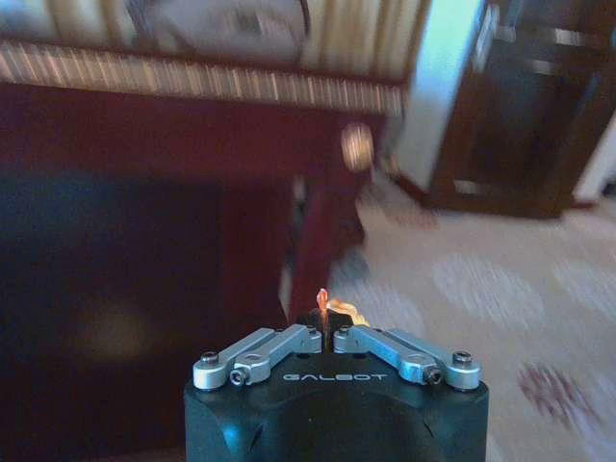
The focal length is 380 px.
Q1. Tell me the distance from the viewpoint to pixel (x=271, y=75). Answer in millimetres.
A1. The camera is 416 millimetres from pixel (x=271, y=75).

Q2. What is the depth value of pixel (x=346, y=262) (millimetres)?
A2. About 1569 millimetres from the camera.

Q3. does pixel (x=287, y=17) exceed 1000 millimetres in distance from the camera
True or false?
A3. true

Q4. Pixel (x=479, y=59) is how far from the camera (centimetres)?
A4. It's 176.0 centimetres away.

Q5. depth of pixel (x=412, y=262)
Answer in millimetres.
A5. 1629 millimetres from the camera.

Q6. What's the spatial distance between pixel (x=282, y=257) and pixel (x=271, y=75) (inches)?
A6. Roughly 26.4 inches.

